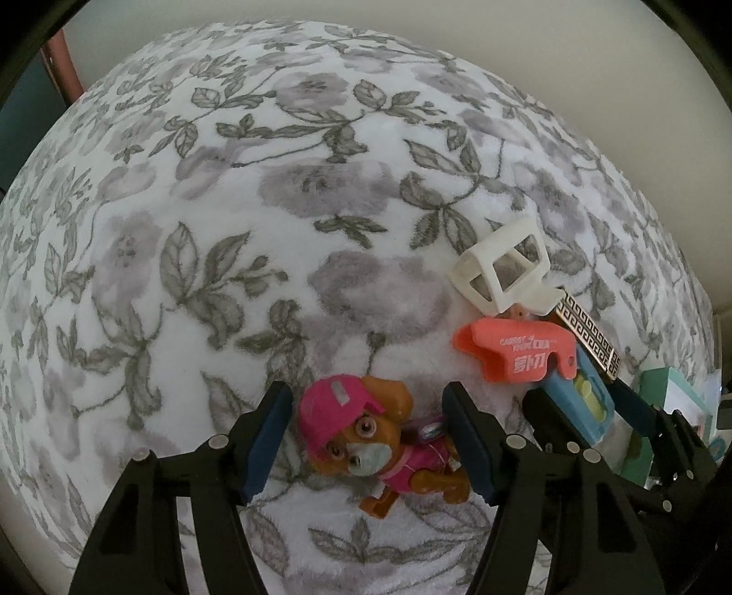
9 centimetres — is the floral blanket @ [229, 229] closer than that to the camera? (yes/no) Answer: no
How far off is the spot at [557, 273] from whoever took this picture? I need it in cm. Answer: 15.2 centimetres
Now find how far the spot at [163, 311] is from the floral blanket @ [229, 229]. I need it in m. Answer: 0.057 metres
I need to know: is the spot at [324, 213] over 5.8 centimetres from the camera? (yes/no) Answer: yes
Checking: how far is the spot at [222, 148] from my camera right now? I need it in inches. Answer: 5.8 inches
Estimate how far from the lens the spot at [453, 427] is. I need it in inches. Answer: 3.8 inches
